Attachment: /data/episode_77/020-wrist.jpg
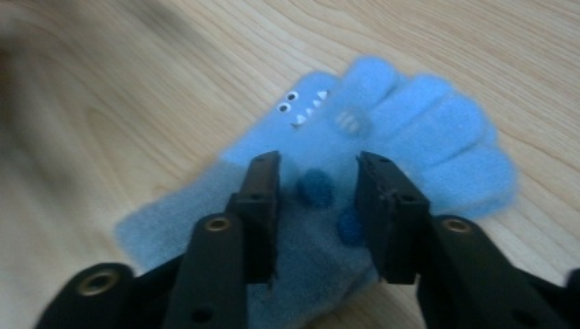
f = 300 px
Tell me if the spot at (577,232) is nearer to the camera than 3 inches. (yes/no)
No
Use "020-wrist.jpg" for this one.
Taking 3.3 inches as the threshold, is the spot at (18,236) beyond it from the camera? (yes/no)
Yes
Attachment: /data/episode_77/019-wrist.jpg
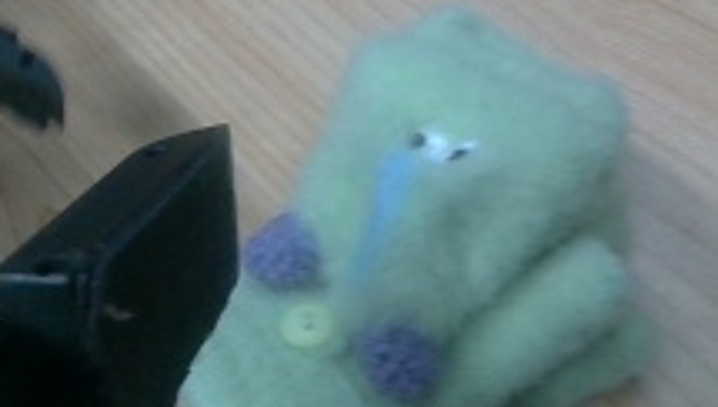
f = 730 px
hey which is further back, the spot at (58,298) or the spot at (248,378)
The spot at (248,378)
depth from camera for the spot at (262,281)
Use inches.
6.4 inches
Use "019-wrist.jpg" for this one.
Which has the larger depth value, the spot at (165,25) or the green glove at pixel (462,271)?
The spot at (165,25)
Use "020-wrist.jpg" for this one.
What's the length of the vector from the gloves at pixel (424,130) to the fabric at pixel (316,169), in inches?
2.0 inches
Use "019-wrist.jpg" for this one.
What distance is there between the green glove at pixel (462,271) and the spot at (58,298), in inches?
3.7 inches
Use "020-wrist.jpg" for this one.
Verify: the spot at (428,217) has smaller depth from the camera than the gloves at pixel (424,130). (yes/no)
Yes
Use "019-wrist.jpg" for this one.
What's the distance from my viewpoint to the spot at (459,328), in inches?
5.8 inches
